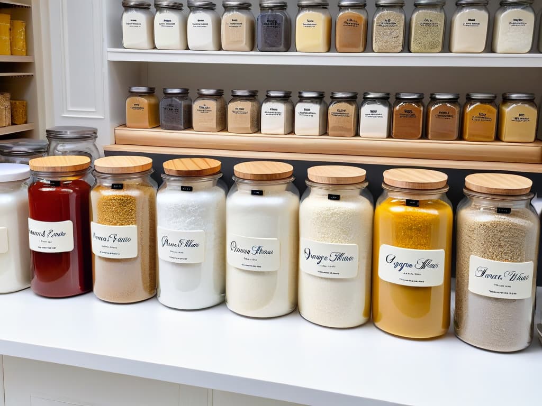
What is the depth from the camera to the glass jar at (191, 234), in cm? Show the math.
Edges: (191, 157), (191, 310)
Actual size across the view ≈ 30.7 cm
Size in the image = 310 - 157 = 153 px
Focal length ≈ 530 px
Distance from the camera = focal length · actual size / size in the image = 530 · 30.7 / 153 = 106.3 cm
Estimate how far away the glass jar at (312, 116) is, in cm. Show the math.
Edges: (310, 90), (310, 136)
Actual size across the view ≈ 10.8 cm
Size in the image = 136 - 90 = 46 px
Distance from the camera = focal length · actual size / size in the image = 530 · 10.8 / 46 = 124.4 cm
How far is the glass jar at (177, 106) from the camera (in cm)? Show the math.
Edges: (176, 87), (176, 130)
Actual size across the view ≈ 10.8 cm
Size in the image = 130 - 87 = 43 px
Distance from the camera = focal length · actual size / size in the image = 530 · 10.8 / 43 = 133.1 cm
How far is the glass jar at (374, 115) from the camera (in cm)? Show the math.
Edges: (374, 92), (374, 138)
Actual size across the view ≈ 10.8 cm
Size in the image = 138 - 92 = 46 px
Distance from the camera = focal length · actual size / size in the image = 530 · 10.8 / 46 = 124.4 cm
